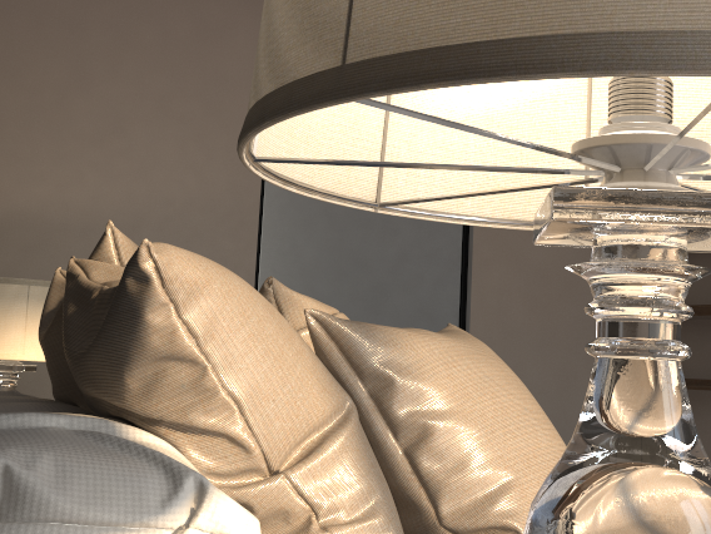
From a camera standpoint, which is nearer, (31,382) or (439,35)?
(439,35)

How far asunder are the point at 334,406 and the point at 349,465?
86 mm

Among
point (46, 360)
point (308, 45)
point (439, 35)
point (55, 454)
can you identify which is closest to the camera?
point (439, 35)

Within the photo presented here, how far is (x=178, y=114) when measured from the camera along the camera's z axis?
4.50 meters

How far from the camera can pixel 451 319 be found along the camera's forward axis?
494 cm

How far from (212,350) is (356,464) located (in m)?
0.26

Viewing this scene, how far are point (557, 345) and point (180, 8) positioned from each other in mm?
2248

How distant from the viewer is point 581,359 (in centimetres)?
510

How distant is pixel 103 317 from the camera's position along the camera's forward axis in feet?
5.20

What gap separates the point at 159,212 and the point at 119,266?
2598 millimetres

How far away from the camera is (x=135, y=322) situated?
1.38 m

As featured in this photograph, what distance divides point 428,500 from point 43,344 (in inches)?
36.3

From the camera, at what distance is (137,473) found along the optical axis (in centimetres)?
123

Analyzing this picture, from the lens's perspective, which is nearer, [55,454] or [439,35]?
[439,35]

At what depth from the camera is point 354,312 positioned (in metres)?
4.78

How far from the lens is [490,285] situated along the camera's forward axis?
4.96 m

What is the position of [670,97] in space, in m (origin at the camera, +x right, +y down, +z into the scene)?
(0.18, -0.10, 0.63)

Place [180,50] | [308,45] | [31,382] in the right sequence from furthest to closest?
[180,50], [31,382], [308,45]

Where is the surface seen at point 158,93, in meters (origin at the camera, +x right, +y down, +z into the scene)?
(-0.80, -0.71, 4.48)

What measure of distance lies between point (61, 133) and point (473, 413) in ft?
10.3

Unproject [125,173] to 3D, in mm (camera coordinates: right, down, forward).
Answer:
(-918, -374, 4410)

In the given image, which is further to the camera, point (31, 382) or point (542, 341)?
point (542, 341)

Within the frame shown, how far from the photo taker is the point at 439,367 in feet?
5.32
